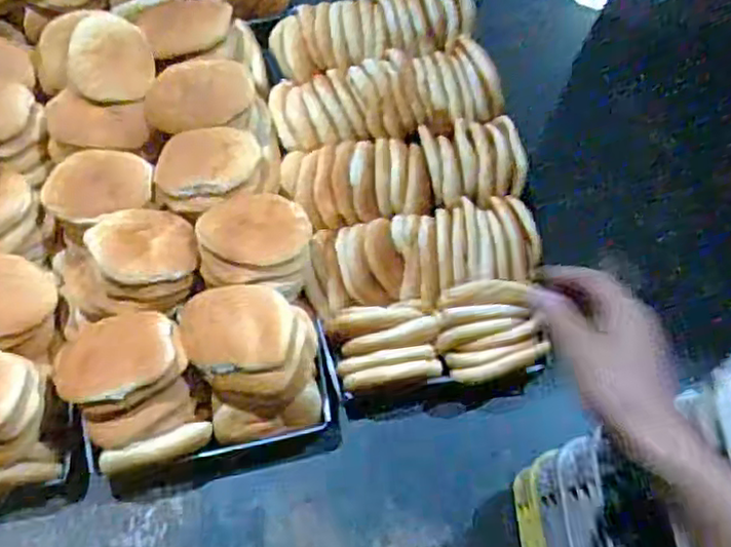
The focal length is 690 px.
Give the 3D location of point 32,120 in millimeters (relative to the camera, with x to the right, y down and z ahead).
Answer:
(-526, -242, 1089)

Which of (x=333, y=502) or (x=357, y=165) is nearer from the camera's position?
(x=333, y=502)

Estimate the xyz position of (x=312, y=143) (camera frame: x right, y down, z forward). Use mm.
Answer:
(-97, -240, 1263)

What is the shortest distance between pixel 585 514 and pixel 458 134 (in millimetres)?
682

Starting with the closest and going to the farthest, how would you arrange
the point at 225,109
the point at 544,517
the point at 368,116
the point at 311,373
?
the point at 544,517, the point at 311,373, the point at 225,109, the point at 368,116

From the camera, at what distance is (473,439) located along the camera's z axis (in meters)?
1.104

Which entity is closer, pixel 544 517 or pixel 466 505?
pixel 544 517

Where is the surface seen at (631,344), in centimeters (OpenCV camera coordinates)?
(38.3, 10.2, 98.3)

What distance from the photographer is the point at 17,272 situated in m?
1.027

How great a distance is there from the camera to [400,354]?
1121 millimetres

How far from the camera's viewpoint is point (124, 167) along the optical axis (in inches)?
42.49

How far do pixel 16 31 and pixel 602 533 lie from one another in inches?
50.84

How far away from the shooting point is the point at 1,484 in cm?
103.3

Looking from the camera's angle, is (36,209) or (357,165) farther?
(357,165)

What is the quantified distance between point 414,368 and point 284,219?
12.58 inches

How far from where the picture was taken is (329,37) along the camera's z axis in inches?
52.23

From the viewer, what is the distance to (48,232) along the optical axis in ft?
3.579

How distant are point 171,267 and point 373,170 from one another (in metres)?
0.402

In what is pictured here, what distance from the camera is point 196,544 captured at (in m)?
1.061

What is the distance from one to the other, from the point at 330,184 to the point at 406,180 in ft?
0.445

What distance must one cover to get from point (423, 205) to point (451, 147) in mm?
121

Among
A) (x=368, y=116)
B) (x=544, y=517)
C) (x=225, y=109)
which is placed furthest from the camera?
(x=368, y=116)

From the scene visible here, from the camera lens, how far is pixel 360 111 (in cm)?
126.7
